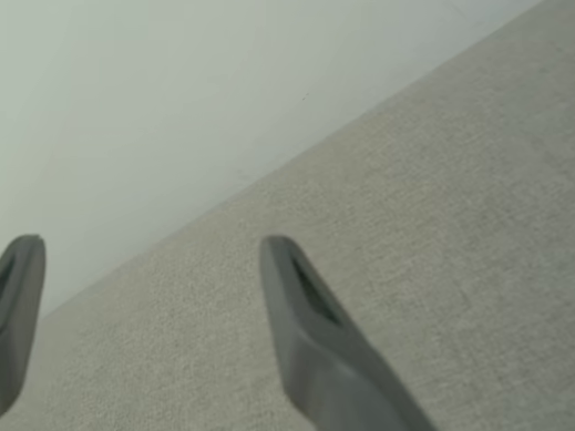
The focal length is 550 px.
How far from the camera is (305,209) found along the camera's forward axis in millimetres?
389

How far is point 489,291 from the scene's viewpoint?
0.860 feet

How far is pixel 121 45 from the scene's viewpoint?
22.06 inches

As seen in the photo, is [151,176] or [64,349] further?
[151,176]

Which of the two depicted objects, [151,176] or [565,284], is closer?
[565,284]

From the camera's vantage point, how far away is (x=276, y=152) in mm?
646

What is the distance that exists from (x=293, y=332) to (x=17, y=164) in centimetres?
62.6

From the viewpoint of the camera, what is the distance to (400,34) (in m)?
0.595

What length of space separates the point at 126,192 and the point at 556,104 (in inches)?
18.24

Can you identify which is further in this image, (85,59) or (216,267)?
(85,59)

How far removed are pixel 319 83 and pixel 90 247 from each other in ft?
1.156

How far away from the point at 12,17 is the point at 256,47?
0.865ft

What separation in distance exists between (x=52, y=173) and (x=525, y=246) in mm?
529

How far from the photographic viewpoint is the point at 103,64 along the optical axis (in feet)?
1.861

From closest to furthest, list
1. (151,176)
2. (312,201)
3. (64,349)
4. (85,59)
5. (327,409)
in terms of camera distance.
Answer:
(327,409) < (312,201) < (64,349) < (85,59) < (151,176)

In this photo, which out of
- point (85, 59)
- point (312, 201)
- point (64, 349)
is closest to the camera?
point (312, 201)

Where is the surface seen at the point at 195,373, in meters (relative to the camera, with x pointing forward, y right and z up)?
(0.317, -0.053, -0.094)

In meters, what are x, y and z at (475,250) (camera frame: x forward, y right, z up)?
(0.283, 0.086, -0.017)

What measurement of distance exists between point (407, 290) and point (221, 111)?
0.385 m

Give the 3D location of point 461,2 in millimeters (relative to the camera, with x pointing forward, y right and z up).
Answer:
(588, 166, 210)

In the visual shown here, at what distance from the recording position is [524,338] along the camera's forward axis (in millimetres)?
239

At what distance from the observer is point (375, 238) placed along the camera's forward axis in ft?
1.065

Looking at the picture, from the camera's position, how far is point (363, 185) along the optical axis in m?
0.374
